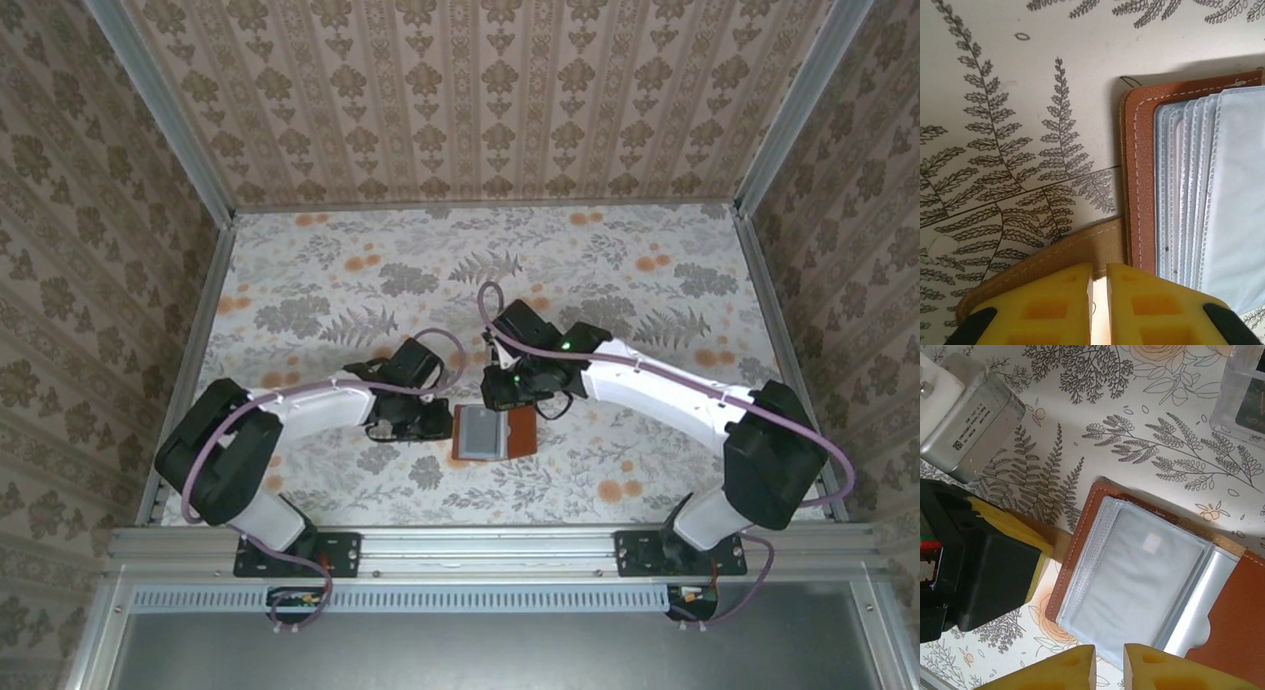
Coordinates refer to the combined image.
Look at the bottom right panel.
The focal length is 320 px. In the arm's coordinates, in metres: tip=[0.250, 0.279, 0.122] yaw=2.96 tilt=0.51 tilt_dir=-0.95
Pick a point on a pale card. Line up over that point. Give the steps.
Pale card: at (1140, 562)
Where the gripper would land: (1169, 584)
Error right in the image ≈ -0.016 m
Error up in the image ≈ 0.012 m
Image right, in the arm's axes = (cos(yaw), sin(yaw)) = (cos(2.96), sin(2.96)) = (-0.984, 0.181)
Image up, in the arm's axes = (-sin(yaw), cos(yaw)) = (-0.181, -0.984)
Move = error right · image right + error up · image up = -0.016 · (-0.984, 0.181) + 0.012 · (-0.181, -0.984) = (0.014, -0.015) m
Target = tip + move = (0.250, 0.279) + (0.014, -0.015) = (0.264, 0.264) m
Distance to move = √(0.014² + (-0.015)²) = 0.021 m
Already lined up (within 0.02 m)? 0.021 ≥ 0.02, so no
